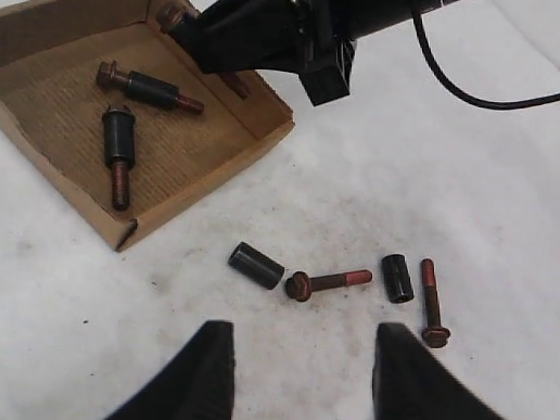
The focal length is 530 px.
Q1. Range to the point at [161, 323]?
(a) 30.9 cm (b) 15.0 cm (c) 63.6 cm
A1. (a) 30.9 cm

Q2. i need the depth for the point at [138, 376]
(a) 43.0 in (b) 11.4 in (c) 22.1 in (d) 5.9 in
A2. (b) 11.4 in

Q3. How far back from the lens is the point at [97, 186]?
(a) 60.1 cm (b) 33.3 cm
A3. (b) 33.3 cm

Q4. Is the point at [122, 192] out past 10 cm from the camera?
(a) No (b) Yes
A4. (b) Yes

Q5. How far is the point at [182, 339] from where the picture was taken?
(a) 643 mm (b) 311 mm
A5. (b) 311 mm

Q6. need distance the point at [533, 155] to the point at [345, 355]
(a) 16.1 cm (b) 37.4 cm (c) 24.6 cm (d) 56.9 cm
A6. (b) 37.4 cm

